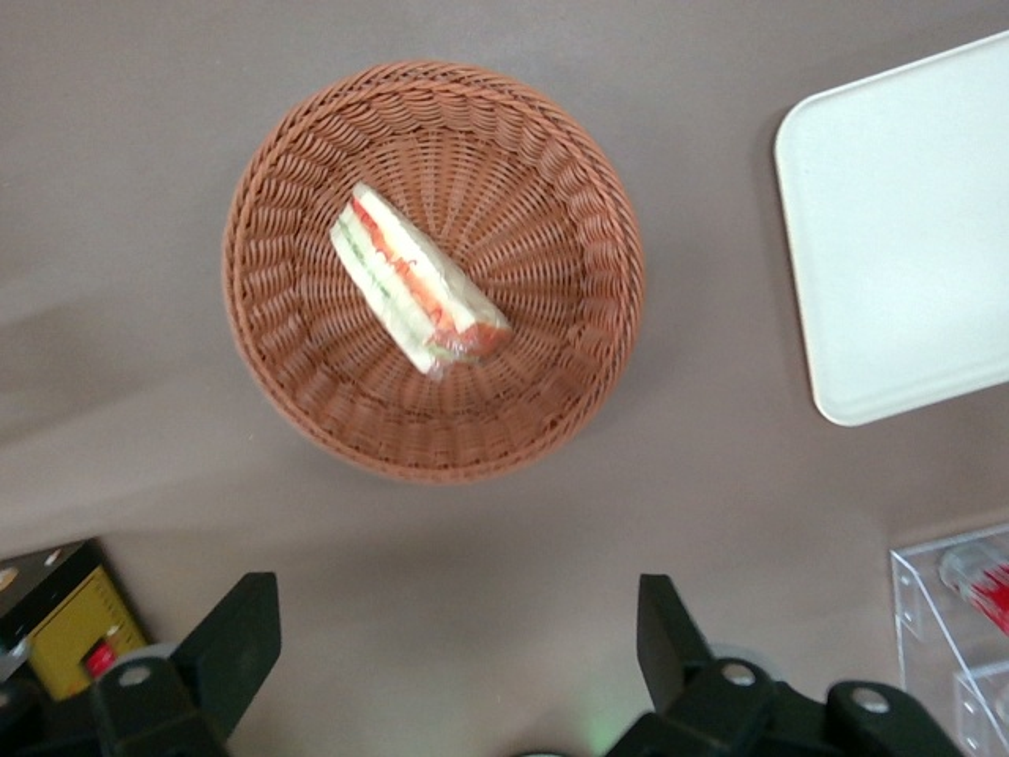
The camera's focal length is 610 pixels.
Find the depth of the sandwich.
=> The depth is 0.378 meters.
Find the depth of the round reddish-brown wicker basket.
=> The depth is 0.489 meters.
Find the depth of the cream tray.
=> The depth is 0.476 meters.
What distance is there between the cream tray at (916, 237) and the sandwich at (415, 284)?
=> Estimated: 0.394 meters.
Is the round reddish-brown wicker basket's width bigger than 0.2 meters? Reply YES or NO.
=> YES
